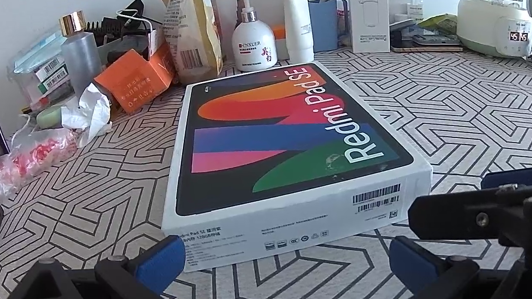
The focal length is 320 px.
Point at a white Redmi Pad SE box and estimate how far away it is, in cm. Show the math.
Location: (289, 139)
Endpoints: (168, 183), (401, 136)
Span in the image = √((401 − 168)² + (183 − 136)²) = 238 px
Physical span ≈ 17.3 cm
Distance = focal length × physical span / span in the image = 320 × 17.3 / 238 = 23.3 cm
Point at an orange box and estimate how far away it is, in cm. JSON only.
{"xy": [132, 81], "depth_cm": 42.9}
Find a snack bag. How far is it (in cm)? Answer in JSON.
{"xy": [188, 23], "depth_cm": 42.4}
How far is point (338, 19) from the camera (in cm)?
57.6
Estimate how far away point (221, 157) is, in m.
0.237
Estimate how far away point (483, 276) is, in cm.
8.2
